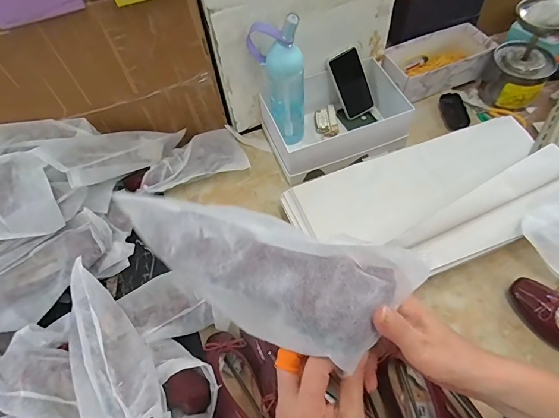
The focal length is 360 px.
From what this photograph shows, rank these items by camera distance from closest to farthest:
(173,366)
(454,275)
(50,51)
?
1. (173,366)
2. (50,51)
3. (454,275)

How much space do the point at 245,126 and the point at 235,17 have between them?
28.1 cm

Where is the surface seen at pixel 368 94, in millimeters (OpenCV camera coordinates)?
(222, -285, 903)

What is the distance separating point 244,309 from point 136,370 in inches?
13.52

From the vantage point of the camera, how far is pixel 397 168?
78.3 cm

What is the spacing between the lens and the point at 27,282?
0.68 meters

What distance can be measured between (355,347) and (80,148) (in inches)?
26.61

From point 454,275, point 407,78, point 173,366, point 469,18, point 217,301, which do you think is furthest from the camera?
point 469,18

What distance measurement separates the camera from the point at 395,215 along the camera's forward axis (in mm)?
776

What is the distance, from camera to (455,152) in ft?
2.54

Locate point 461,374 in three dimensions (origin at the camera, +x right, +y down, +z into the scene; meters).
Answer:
(0.141, 0.128, 0.283)

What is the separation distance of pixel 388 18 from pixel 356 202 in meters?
0.41

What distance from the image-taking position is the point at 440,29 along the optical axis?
3.105 ft

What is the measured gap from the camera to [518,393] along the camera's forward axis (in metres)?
0.29

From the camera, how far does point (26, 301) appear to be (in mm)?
677

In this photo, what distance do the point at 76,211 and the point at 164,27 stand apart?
1.289ft

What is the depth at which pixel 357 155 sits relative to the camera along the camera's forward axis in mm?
861

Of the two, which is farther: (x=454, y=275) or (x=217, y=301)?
(x=454, y=275)

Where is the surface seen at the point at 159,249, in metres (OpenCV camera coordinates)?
(-0.114, 0.038, 0.346)

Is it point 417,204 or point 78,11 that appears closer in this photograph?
point 78,11

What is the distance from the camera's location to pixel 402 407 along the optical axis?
0.52 m

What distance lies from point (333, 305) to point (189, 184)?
2.140 ft

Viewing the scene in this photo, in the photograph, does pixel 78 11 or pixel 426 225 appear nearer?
pixel 78 11
